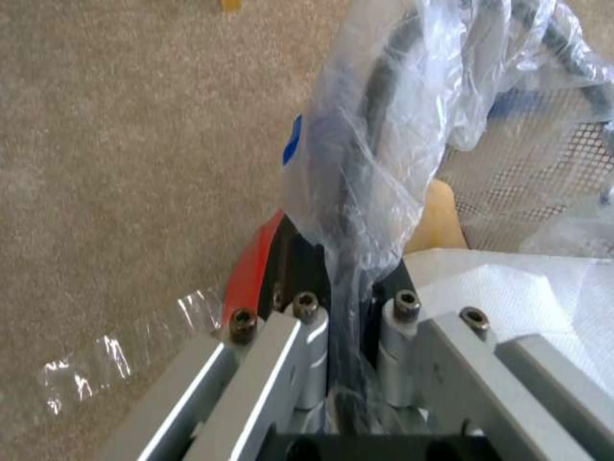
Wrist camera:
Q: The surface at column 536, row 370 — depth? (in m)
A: Approximately 0.07 m.
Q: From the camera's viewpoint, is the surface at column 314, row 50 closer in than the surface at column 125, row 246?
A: No.
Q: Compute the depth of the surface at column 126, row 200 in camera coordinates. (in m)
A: Close to 0.39 m.
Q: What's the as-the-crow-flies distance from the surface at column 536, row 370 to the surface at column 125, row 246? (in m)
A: My estimate is 0.41 m.
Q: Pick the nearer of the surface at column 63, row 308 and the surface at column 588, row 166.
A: The surface at column 588, row 166 is nearer.
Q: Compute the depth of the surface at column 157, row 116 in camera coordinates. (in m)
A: I'd estimate 0.41 m.
